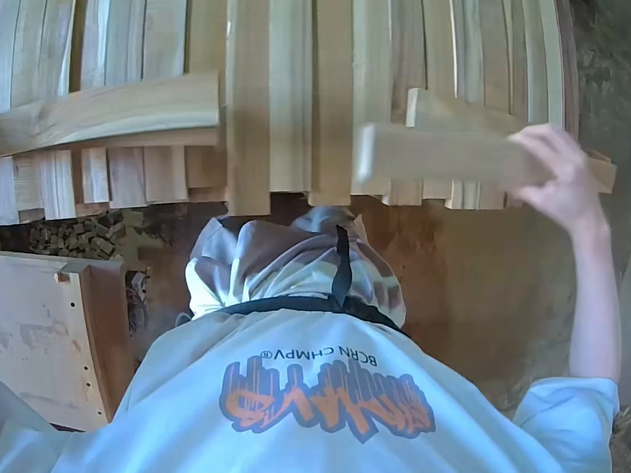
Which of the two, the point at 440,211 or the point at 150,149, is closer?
the point at 150,149

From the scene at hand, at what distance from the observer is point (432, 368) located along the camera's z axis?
1.104 feet

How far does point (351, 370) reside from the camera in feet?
0.991

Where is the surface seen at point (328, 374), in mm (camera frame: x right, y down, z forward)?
(13, 118, 283)

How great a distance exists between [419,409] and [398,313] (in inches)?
9.19

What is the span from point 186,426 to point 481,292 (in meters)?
1.745

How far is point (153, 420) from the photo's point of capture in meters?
0.236

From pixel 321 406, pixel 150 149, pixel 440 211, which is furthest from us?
pixel 440 211

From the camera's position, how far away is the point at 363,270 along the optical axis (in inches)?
19.25

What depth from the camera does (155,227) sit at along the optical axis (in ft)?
4.188

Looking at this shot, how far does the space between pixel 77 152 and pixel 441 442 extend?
0.462m

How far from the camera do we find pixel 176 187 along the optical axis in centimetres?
36.3

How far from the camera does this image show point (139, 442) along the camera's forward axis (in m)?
0.205

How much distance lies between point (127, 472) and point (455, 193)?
458mm

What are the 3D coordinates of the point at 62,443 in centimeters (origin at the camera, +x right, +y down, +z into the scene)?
(-20.2, 16.7, 18.8)

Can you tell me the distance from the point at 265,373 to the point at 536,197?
0.350m

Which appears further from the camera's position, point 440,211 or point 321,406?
point 440,211

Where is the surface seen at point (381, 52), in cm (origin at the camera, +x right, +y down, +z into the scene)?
(8.0, -21.6, 36.5)

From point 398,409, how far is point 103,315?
53.2 cm

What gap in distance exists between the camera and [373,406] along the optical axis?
260mm

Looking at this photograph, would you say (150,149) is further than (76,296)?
No

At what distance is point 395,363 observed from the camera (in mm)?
330

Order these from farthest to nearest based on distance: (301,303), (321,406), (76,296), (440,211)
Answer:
(440,211)
(76,296)
(301,303)
(321,406)
